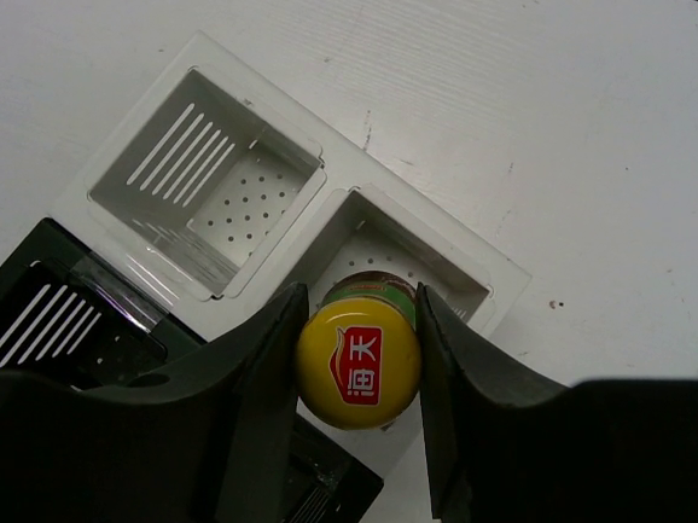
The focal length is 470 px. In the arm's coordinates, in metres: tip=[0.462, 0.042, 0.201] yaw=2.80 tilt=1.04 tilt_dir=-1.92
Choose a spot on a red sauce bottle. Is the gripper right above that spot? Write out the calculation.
Red sauce bottle: at (358, 367)
Going straight down, the gripper lands at: (361, 296)
Error right in the image ≈ 0.000 m
Error up in the image ≈ -0.019 m
Image right, in the arm's axes = (cos(yaw), sin(yaw)) = (cos(2.80), sin(2.80)) = (-0.942, 0.335)
Image up, in the arm's axes = (-sin(yaw), cos(yaw)) = (-0.335, -0.942)
Move = error right * image right + error up * image up = 0.000 * (-0.942, 0.335) + (-0.019) * (-0.335, -0.942) = (0.006, 0.018) m
Target = tip + move = (0.462, 0.042) + (0.006, 0.018) = (0.468, 0.060) m
Length of the move = sqrt(0.006^2 + 0.018^2) = 0.019 m
Lined up (within 0.02 m)? 0.019 < 0.02, so yes
